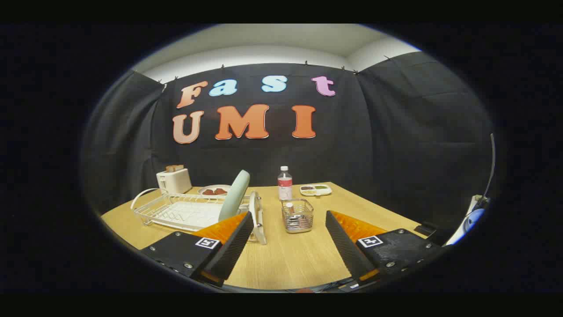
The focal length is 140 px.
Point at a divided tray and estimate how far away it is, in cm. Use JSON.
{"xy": [315, 189], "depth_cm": 68.8}
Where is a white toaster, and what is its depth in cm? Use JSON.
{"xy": [174, 179], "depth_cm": 54.4}
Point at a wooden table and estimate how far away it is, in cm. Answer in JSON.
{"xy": [286, 259], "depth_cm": 23.9}
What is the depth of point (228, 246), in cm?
7.7
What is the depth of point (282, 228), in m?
0.381
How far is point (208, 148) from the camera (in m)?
0.803
